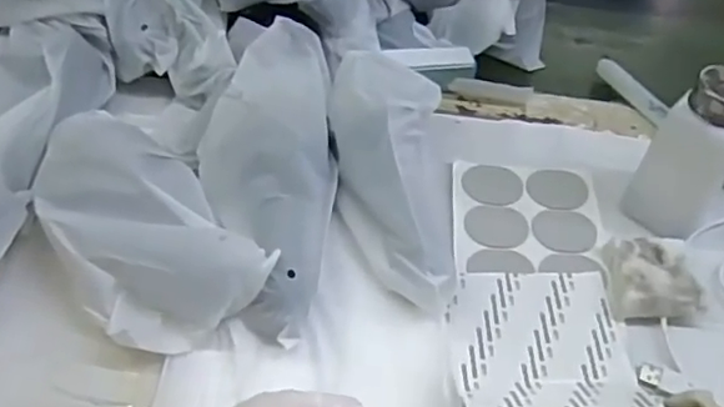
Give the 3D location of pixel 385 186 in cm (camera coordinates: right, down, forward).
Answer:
(1.6, -1.1, 48.2)

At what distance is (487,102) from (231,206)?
0.873 ft

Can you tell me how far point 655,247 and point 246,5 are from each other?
0.36m

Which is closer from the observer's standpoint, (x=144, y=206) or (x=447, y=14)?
(x=144, y=206)

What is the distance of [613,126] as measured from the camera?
62.2 cm

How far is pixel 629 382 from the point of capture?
1.454 ft

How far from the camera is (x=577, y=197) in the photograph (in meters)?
0.55

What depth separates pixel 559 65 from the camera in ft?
2.28

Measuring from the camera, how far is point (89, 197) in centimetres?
44.9

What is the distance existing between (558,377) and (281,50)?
0.29 metres

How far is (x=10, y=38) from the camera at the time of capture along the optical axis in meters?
0.55

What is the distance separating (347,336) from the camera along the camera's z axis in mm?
462

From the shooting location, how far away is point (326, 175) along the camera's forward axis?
0.49 meters

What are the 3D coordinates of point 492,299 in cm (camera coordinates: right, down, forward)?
(8.7, 6.3, 48.7)

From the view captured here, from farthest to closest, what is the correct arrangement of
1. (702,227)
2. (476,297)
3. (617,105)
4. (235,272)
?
(617,105), (702,227), (476,297), (235,272)

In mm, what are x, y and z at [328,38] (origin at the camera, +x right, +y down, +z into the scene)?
(-27, -138, 598)

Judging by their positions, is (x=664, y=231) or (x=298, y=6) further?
(x=298, y=6)

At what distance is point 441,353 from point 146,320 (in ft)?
0.59

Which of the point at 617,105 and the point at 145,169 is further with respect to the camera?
the point at 617,105

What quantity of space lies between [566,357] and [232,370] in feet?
0.67

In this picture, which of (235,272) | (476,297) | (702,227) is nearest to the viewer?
(235,272)

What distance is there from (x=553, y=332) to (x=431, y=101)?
0.20m

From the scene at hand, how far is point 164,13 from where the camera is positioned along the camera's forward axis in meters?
0.58
